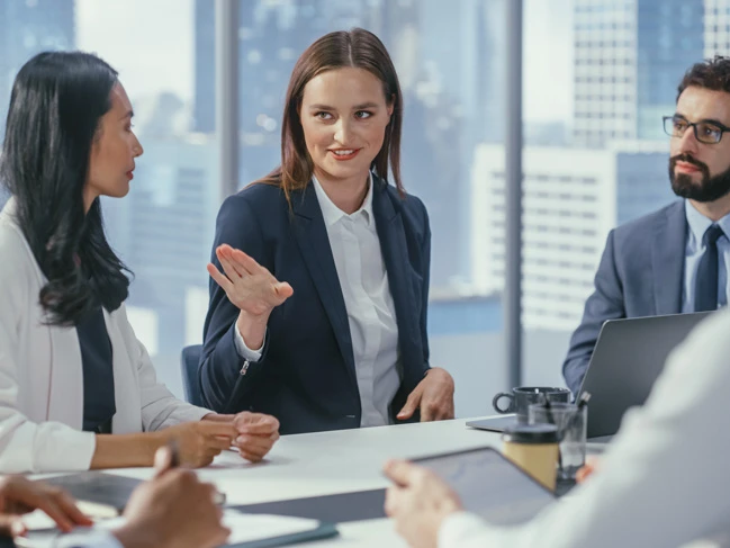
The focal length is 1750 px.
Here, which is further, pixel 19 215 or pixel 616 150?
pixel 616 150

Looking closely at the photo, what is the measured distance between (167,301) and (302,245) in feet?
9.50

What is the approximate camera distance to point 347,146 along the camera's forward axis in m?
4.79

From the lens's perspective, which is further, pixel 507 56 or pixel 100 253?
pixel 507 56

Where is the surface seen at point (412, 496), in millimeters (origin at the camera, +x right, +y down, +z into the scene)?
(68, 321, 2520)

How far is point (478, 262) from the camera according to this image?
8.69 meters

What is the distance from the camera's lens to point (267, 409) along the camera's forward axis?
469 centimetres

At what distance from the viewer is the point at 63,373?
3574mm

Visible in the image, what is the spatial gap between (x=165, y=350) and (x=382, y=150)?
2.56 metres

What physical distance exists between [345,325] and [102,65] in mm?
1140

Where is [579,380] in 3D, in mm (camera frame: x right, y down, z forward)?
(610, 303, 4968)

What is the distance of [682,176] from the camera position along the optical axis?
5320 mm

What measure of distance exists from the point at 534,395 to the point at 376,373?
1.14 meters

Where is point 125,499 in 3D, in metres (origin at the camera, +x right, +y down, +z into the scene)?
(-0.40, 0.38, 2.95)

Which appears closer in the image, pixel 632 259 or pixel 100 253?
pixel 100 253

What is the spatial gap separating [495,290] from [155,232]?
203 cm

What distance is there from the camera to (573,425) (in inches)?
133

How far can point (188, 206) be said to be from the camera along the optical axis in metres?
7.57

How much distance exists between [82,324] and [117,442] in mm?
452

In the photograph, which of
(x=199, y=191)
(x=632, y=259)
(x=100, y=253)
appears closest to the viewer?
(x=100, y=253)

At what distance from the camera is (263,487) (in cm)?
323

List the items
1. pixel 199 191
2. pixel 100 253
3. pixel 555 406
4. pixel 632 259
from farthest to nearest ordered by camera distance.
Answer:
pixel 199 191
pixel 632 259
pixel 100 253
pixel 555 406

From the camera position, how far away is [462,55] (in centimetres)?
846
